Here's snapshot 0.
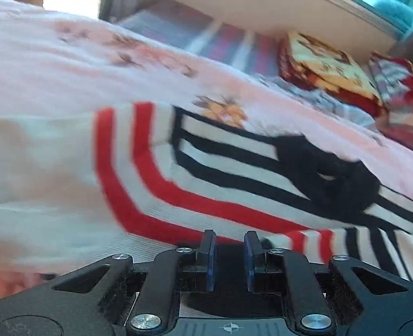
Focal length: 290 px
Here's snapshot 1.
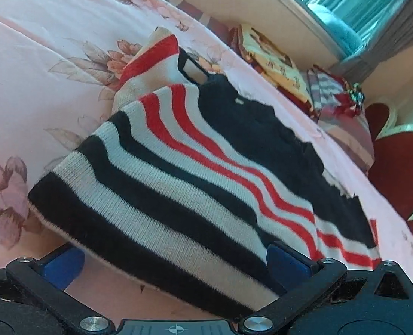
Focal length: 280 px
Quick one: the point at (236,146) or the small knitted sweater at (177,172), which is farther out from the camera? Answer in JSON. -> {"answer": "point at (236,146)"}
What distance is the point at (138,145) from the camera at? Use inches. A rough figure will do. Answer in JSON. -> {"answer_in": 7}
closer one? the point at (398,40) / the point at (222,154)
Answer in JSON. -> {"answer": "point at (222,154)"}
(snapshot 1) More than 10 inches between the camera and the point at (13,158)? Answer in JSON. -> {"answer": false}
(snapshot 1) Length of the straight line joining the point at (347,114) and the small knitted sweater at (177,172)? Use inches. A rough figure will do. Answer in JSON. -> {"answer_in": 55}
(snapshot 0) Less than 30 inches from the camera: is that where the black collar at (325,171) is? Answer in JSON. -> {"answer": true}
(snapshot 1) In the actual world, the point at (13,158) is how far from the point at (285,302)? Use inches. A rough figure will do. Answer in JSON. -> {"answer_in": 6}
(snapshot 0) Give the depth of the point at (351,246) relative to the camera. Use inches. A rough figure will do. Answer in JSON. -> {"answer_in": 10}
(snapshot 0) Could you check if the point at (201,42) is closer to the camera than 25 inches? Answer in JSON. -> {"answer": false}
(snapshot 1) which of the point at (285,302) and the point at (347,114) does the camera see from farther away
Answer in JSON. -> {"answer": "point at (347,114)"}
